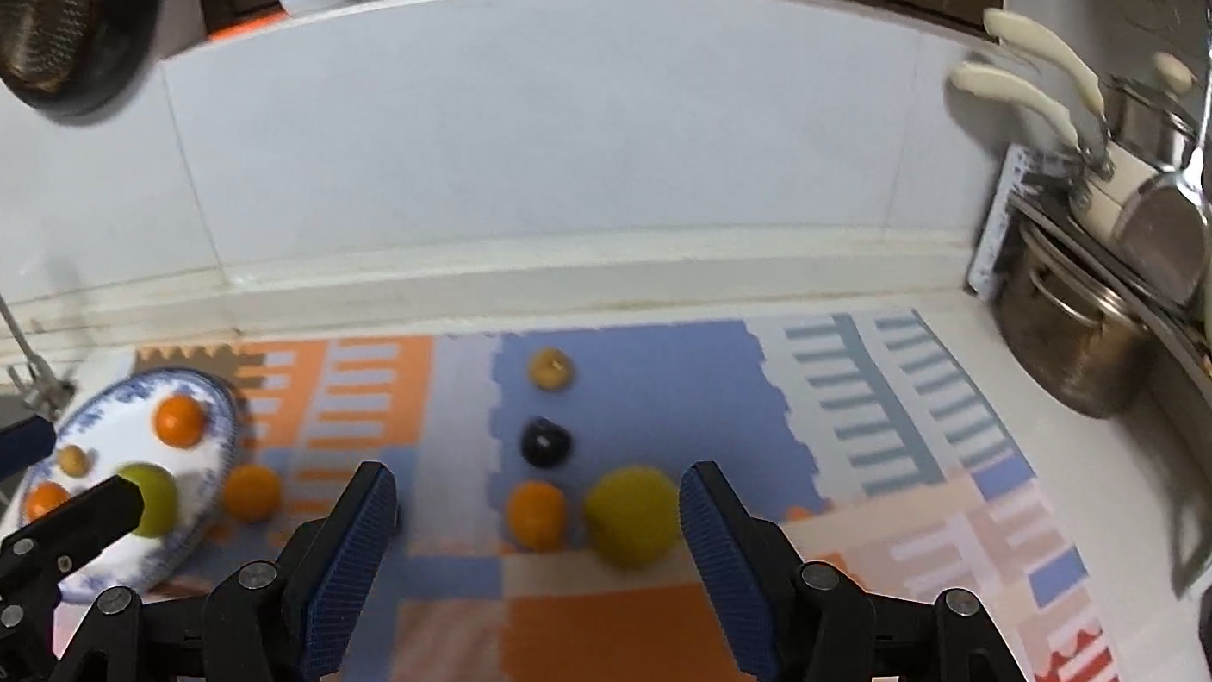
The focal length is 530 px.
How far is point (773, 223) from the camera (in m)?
0.398
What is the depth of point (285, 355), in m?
0.389
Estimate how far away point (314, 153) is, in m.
0.348
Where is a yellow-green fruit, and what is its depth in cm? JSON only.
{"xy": [630, 516], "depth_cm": 22.7}
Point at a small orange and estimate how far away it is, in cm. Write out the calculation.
Position in the image: (534, 512)
Opposite edges: (505, 517), (567, 517)
Span in the image = 567 - 505 = 62 px
True span ≈ 3.1 cm
Depth = focal length · true span / span in the image = 530 · 3.1 / 62 = 26.5 cm
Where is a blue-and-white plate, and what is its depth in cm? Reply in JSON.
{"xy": [100, 421], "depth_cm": 32.4}
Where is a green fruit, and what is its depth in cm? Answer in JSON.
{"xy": [151, 498], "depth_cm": 23.7}
